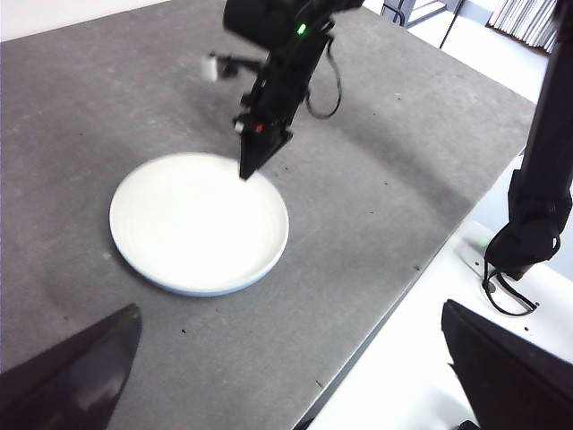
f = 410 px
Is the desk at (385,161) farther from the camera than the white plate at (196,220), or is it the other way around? the desk
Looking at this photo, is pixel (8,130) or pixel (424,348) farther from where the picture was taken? pixel (8,130)
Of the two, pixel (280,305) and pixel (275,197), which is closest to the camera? pixel (280,305)
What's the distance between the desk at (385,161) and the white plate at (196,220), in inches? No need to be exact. 14 inches
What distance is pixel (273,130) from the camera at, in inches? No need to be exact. 18 inches
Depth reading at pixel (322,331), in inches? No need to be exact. 19 inches
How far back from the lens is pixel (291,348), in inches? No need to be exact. 18 inches
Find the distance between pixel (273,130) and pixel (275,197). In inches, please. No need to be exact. 5 inches
